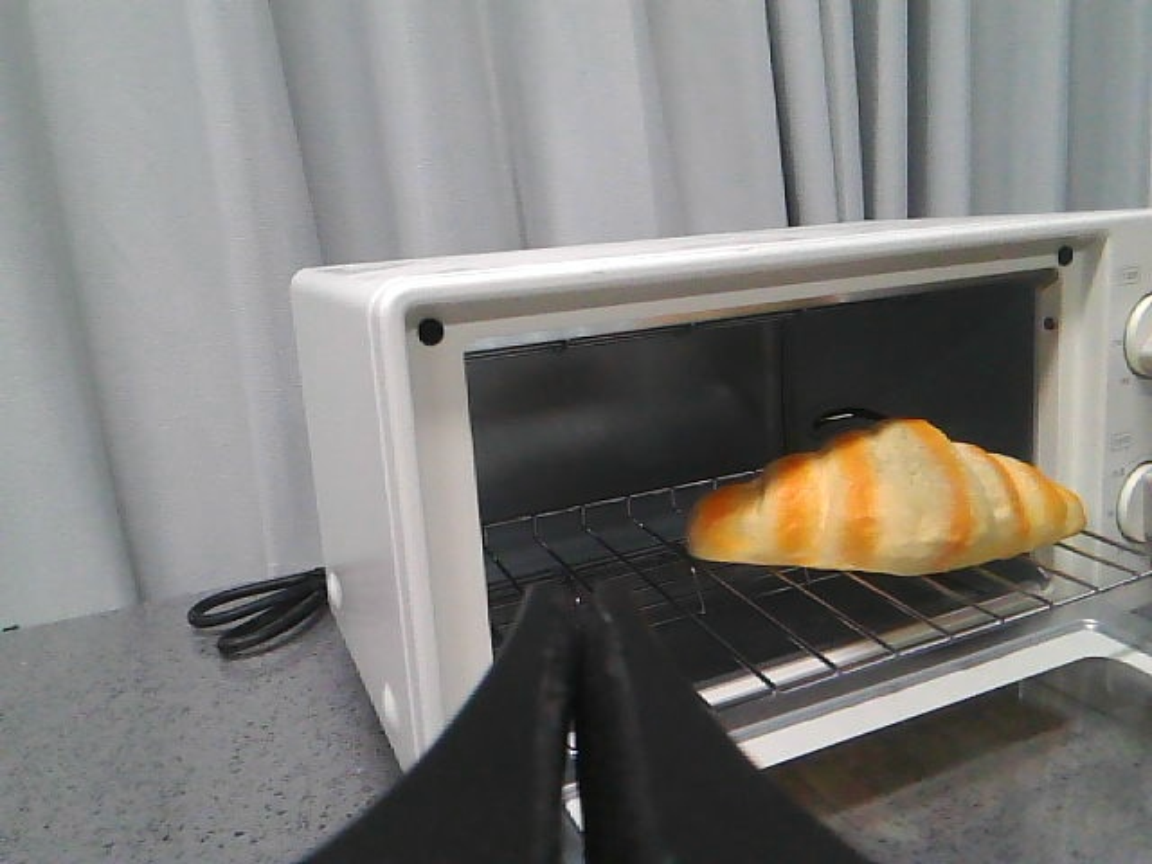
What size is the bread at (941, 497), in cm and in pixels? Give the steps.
Physical size ≈ 14.4 cm
Edges: (704, 497), (1077, 497)
Apparent size = 1077 - 704 = 373 px
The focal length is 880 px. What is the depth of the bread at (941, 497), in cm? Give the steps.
Depth = focal length * physical size / apparent size = 880 * 14.4 / 373 = 34.0 cm
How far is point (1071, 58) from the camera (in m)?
0.79
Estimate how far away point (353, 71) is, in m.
0.59
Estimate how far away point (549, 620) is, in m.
0.10
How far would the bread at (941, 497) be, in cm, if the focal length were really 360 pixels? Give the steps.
Depth = focal length * physical size / apparent size = 360 * 14.4 / 373 = 13.9 cm
